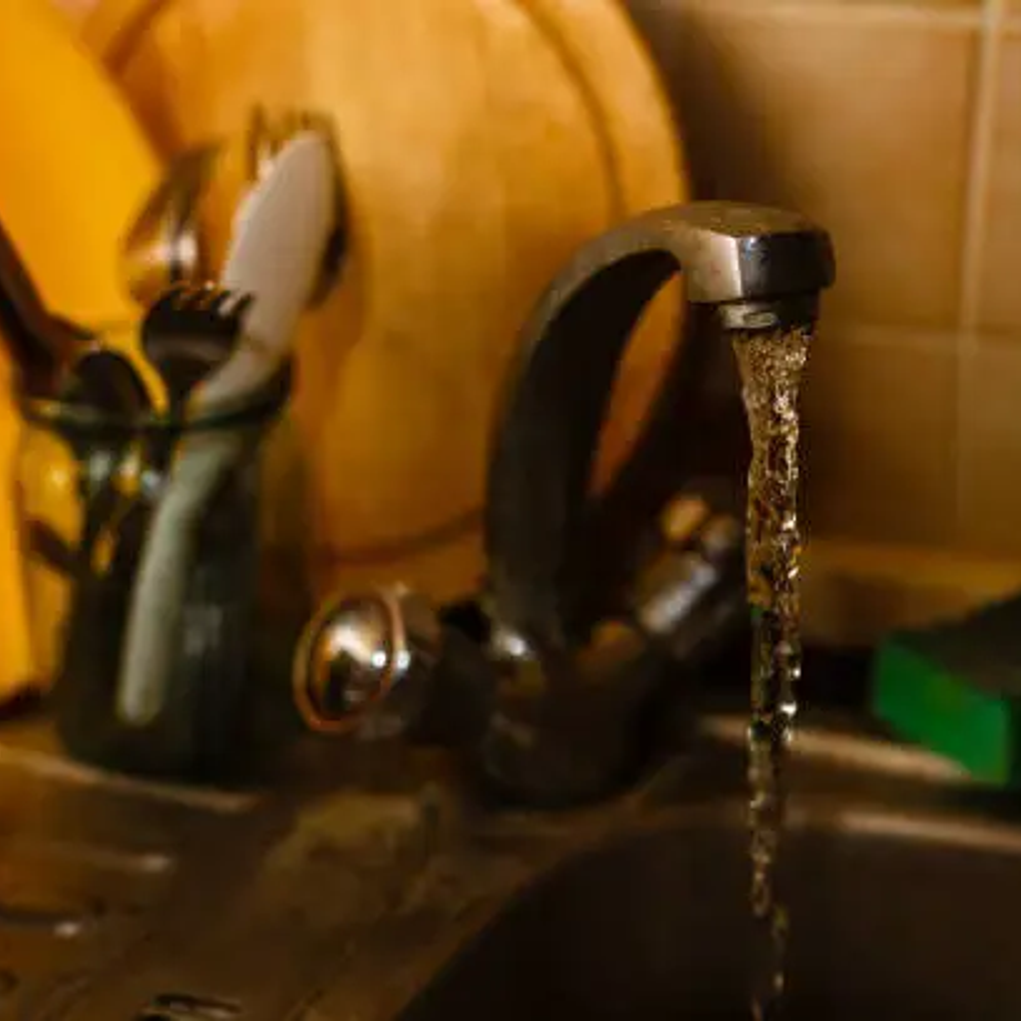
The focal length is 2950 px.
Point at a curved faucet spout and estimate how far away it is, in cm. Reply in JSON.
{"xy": [586, 374], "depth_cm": 90.1}
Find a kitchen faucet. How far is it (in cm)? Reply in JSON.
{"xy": [559, 534], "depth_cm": 92.8}
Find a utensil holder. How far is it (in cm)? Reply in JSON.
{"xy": [101, 586], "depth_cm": 93.7}
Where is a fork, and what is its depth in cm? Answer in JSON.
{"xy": [181, 369], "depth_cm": 90.8}
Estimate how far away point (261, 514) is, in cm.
95.7
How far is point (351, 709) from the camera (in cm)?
89.5
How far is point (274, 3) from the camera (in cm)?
100.9
